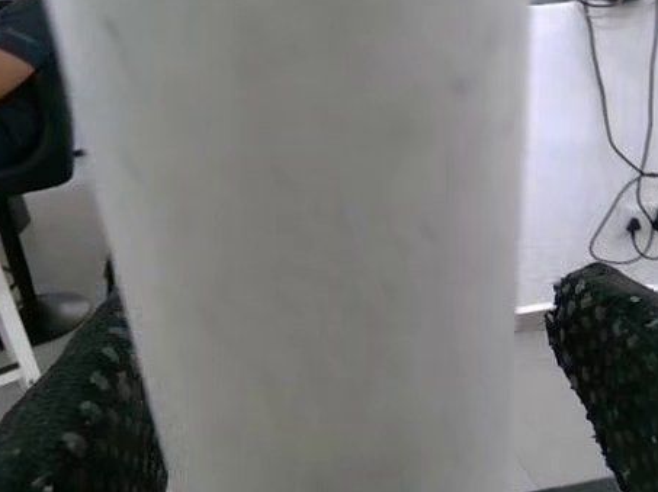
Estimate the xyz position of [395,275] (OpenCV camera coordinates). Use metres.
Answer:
(0.006, 0.003, 0.050)

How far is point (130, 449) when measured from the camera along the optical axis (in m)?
0.069

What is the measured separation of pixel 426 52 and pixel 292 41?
1.0 centimetres

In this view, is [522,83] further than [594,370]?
No

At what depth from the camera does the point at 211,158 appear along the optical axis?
0.153 ft

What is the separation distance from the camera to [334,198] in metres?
0.047

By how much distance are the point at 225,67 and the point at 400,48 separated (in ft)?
0.043

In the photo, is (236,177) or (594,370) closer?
(236,177)

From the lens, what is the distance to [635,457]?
0.076 meters

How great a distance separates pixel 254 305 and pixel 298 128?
0.016m

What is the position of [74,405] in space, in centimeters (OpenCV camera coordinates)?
(-2.8, 1.8, 6.4)

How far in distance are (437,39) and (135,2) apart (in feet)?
0.078

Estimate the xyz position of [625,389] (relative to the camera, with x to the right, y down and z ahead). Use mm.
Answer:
(40, 20, 78)

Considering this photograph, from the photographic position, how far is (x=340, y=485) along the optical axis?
2.23 inches

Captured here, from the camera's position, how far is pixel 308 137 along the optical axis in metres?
0.045

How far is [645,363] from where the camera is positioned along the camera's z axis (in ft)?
0.247

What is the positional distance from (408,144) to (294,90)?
0.033 ft

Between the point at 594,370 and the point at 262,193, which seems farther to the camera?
the point at 594,370

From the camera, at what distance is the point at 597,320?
0.283ft

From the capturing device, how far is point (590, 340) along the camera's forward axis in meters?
0.087

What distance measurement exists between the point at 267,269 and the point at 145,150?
1.4cm
